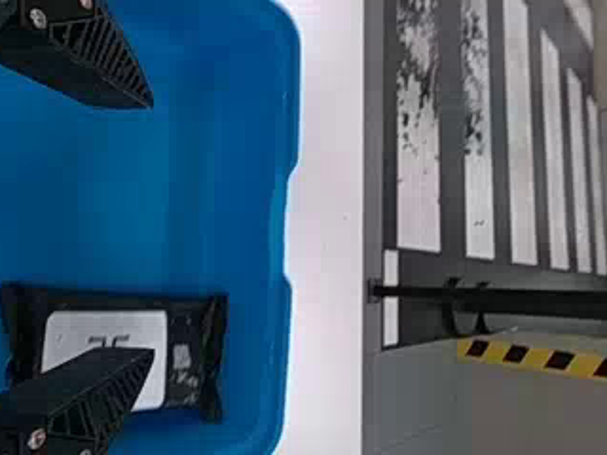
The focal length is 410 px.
1. How far into the scene is the black package at column 192, row 361, counting from the camera? A rough figure will do.
around 1 foot
2. Find the distance between the surface at column 488, row 419 and the camera. A rough figure will do.
around 7 feet
3. Let me check the distance from the black package at column 192, row 361 to the surface at column 484, row 349. A rough figure will do.
around 7 feet
4. What's the distance to the surface at column 484, row 349 from the camera position? A rough figure will do.
around 7 feet
5. Distance to the surface at column 596, row 99 exceeds distance to the surface at column 469, row 74 by how much? A rough figure will do.
around 9 feet
6. Looking at this photo, is the surface at column 459, row 93 or the surface at column 329, row 205 farther from where the picture was taken?
the surface at column 459, row 93
